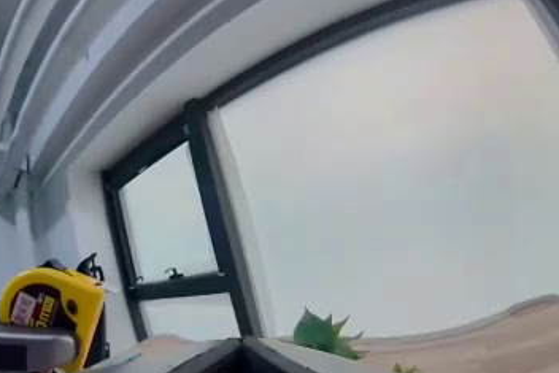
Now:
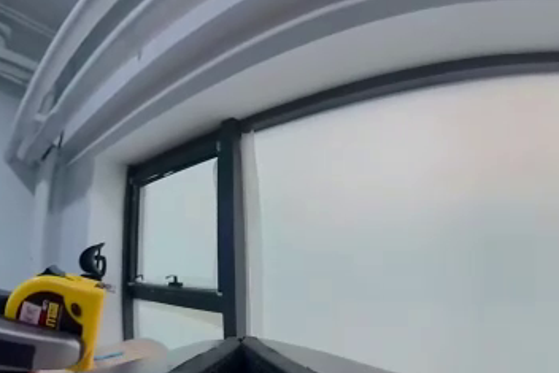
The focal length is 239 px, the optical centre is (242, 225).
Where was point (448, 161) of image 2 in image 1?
[417, 95]
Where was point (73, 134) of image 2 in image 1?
[39, 154]
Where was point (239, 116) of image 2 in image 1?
[200, 95]
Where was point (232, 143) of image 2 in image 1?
[200, 124]
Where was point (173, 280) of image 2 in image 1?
[173, 272]
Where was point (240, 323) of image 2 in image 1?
[247, 297]
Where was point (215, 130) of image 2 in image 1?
[179, 115]
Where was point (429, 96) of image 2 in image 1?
[385, 36]
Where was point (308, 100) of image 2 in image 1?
[267, 64]
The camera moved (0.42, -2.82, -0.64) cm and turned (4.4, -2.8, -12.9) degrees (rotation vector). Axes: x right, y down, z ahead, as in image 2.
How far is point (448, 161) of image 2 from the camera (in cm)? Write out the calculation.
In image 1: (417, 95)
Lens distortion: too large to triangulate
Depth ≈ 68.9 cm
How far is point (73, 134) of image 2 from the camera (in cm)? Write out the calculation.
In image 1: (39, 154)
Lens distortion: too large to triangulate
Depth ≈ 153.4 cm
